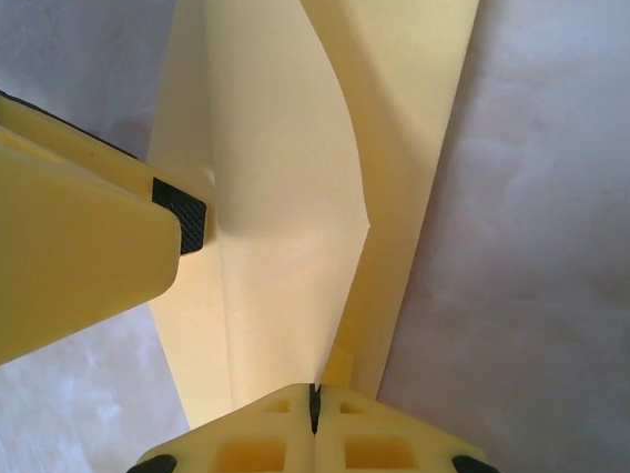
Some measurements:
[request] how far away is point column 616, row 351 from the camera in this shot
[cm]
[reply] 7.2 centimeters.
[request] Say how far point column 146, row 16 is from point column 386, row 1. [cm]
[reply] 8.7 centimeters.
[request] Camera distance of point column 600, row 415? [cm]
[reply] 7.4 centimeters.
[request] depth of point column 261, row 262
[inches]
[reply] 4.4 inches.
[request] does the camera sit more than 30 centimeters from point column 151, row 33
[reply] Nope.
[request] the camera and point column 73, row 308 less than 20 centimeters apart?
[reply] Yep.
